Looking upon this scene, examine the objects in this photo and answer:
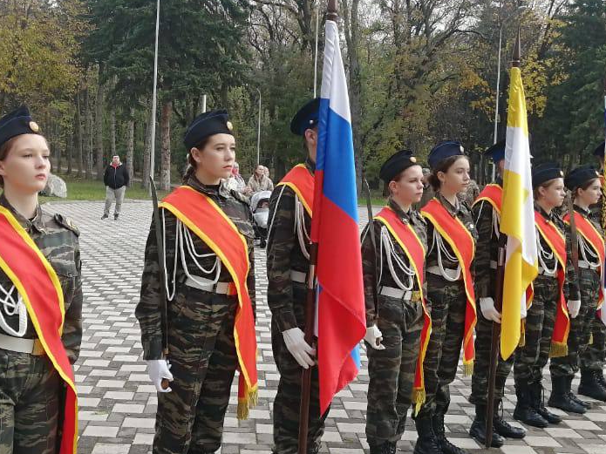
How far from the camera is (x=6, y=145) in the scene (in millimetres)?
2996

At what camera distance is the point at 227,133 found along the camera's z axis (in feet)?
12.4

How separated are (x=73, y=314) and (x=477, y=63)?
1587 inches

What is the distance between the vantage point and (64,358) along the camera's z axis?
306cm

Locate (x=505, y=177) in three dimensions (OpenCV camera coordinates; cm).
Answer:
(146, -36, 570)

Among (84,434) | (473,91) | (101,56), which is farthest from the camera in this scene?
(473,91)

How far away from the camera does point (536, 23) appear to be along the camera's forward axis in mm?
43517

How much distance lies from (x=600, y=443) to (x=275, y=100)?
37.3 m

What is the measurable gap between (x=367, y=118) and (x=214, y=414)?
126 feet

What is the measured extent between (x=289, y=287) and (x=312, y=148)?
0.89m

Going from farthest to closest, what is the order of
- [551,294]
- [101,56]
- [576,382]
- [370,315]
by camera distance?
[101,56] > [576,382] > [551,294] > [370,315]

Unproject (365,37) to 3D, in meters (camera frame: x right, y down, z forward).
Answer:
(3.27, -10.18, 41.10)

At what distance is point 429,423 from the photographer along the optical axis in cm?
539

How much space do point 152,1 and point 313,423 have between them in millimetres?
32465

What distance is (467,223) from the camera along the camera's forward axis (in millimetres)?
5724

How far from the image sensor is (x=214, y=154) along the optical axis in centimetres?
373

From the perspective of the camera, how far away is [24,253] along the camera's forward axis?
297 centimetres

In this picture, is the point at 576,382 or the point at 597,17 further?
the point at 597,17

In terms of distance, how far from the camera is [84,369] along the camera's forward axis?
275 inches

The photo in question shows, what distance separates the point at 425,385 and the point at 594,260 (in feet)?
8.41

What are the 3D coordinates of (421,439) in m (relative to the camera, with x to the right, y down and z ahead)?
(0.82, 1.50, 5.41)

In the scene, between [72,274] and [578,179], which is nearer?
[72,274]

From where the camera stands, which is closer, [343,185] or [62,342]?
[62,342]
